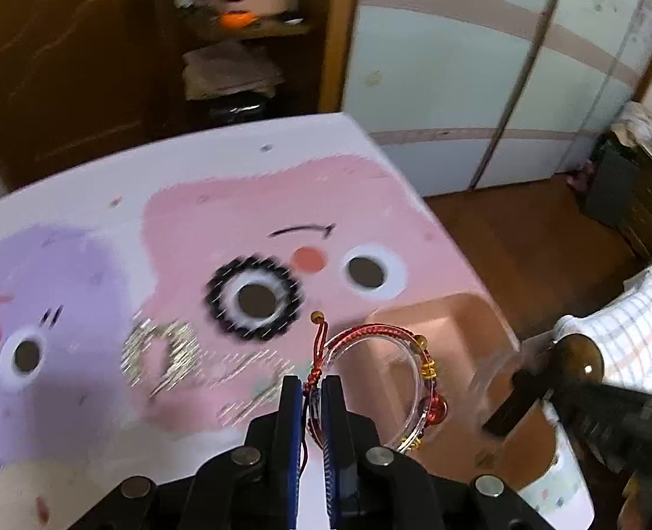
Query: ok so the spot at (341, 497) and the spot at (99, 302), which one is further away from the camera in this shot
Result: Out of the spot at (341, 497) and the spot at (99, 302), the one further from the camera is the spot at (99, 302).
Query: Seen from the camera, which is farther off, the spot at (156, 141) or the spot at (252, 199)?
Result: From the camera's viewpoint, the farther of the spot at (156, 141) and the spot at (252, 199) is the spot at (156, 141).
Query: Q: distance between the spot at (156, 141) and the spot at (462, 160)?
Result: The real-world distance between the spot at (156, 141) and the spot at (462, 160) is approximately 130 centimetres.
